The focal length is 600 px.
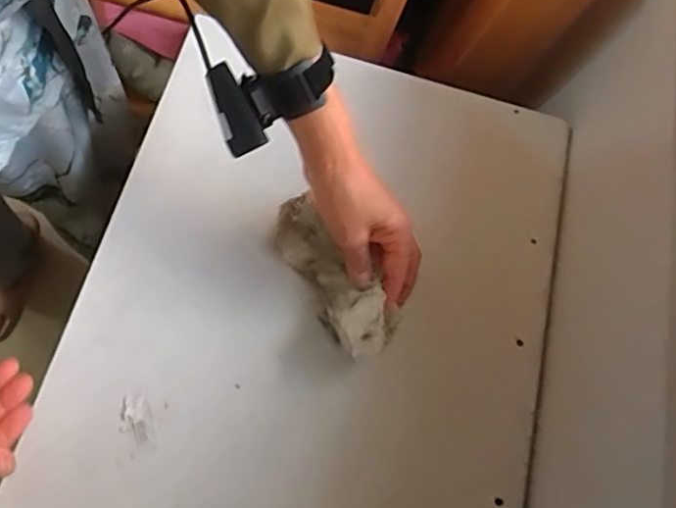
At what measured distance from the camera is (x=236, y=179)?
562 millimetres

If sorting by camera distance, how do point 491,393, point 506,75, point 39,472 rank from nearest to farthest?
1. point 39,472
2. point 491,393
3. point 506,75

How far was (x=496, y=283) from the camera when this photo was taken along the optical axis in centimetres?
58.8

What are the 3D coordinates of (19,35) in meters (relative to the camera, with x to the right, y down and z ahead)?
(-0.215, -0.146, 0.358)

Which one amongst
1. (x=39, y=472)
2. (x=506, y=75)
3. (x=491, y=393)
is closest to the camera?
(x=39, y=472)

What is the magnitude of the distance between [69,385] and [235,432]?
0.14 metres

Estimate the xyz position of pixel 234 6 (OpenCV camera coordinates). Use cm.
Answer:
(-7.0, -16.7, 38.1)

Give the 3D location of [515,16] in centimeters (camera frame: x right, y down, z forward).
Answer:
(16.5, -22.8, 58.6)

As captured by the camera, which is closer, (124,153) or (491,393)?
(491,393)

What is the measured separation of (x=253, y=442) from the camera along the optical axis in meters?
0.52

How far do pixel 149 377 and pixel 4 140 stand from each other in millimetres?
230

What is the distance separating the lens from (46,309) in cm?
112.1

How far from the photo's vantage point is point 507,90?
67.6 centimetres

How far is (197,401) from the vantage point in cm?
51.1

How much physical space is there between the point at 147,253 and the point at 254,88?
191 mm

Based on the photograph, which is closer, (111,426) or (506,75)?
(111,426)

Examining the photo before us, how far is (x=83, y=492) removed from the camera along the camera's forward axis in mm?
474

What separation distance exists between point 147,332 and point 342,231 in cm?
19.3

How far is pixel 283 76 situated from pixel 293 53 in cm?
1.7

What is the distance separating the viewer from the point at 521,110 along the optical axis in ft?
2.07

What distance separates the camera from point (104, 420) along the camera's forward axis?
19.32 inches

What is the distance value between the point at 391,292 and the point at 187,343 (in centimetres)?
17.8

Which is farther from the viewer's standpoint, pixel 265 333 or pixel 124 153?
pixel 124 153
